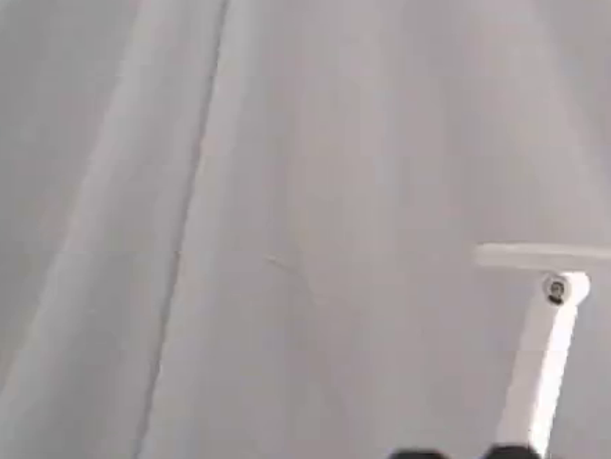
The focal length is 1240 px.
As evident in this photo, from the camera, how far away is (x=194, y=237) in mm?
1370

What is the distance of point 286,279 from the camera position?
1349 mm

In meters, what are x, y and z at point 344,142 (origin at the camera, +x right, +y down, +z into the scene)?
(0.041, -0.093, 1.325)

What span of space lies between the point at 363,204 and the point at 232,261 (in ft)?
0.517

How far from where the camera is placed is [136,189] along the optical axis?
4.474ft

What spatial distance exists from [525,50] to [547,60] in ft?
0.084

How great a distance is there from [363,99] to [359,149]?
5.3 cm

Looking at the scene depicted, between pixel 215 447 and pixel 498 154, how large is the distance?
446mm

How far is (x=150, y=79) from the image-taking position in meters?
1.356

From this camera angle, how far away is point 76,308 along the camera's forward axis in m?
1.371

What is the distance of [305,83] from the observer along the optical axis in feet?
4.388

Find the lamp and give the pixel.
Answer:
(546, 365)

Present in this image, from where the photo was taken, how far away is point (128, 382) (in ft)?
4.546

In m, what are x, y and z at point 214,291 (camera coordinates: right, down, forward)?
(-0.098, 0.067, 1.367)

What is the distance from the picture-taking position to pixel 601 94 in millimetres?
1274
